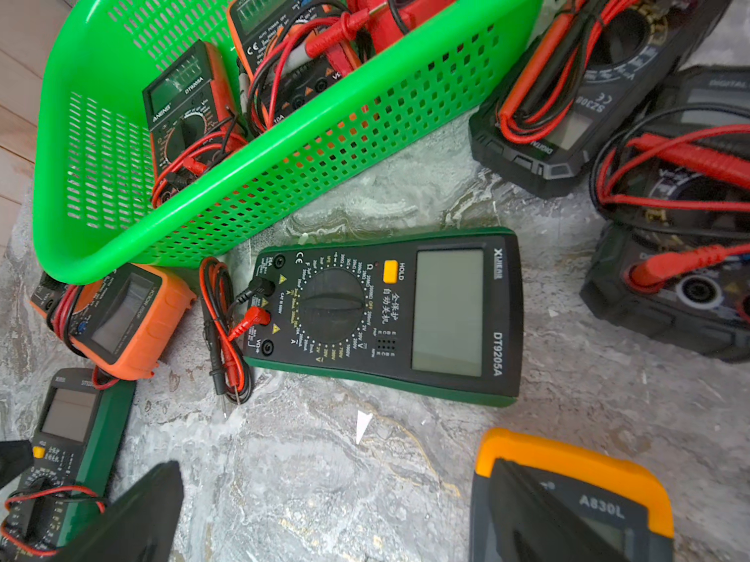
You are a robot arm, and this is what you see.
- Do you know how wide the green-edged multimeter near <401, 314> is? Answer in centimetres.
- I'd estimate 7.9cm.
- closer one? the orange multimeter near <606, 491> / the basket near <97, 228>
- It looks like the orange multimeter is nearer.
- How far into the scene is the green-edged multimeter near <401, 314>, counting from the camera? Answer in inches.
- Estimated at 7.5in.
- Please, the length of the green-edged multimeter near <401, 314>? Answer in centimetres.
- That's around 14.9cm.
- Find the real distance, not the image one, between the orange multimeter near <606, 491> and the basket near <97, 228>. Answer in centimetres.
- About 34.6cm, straight-line.
